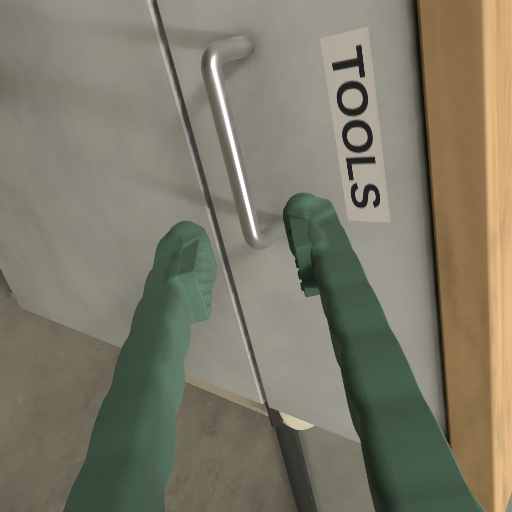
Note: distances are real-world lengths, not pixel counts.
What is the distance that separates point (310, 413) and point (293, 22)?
10.42 inches

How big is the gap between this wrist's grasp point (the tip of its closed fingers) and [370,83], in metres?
0.09

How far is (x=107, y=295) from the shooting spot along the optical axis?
0.48 meters

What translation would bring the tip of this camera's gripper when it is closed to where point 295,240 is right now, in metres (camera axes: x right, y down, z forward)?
(0.015, 0.001, -0.033)

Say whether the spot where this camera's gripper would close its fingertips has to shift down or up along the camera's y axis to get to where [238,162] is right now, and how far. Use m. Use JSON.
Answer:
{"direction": "up", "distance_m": 0.041}

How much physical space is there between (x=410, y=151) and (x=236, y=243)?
138 millimetres

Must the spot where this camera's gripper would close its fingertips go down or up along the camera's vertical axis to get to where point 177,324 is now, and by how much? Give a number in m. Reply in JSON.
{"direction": "down", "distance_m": 0.024}

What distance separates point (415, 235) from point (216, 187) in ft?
0.43

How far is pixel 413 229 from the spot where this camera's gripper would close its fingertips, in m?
0.09

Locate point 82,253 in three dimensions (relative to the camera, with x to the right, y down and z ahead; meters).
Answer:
(-0.178, -0.003, 0.468)

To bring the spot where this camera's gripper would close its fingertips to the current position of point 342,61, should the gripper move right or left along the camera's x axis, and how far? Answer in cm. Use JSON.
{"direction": "right", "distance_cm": 4.2}

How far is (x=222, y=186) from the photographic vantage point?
293mm

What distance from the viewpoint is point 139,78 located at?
0.30 metres

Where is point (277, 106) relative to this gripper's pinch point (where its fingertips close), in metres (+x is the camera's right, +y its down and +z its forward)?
(0.014, -0.073, 0.066)

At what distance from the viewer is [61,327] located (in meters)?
0.83

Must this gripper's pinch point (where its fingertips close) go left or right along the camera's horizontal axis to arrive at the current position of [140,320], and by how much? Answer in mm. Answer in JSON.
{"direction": "left", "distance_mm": 28}

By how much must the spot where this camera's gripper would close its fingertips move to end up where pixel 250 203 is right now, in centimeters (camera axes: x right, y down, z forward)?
(0.0, -2.2, 6.7)

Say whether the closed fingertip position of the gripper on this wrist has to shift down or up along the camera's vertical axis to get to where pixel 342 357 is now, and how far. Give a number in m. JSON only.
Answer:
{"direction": "down", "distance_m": 0.026}

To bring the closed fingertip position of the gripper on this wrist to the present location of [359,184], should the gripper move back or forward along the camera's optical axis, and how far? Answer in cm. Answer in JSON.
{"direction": "forward", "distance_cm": 5.6}

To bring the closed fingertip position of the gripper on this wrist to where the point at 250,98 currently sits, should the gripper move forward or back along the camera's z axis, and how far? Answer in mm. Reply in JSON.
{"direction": "forward", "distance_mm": 74}
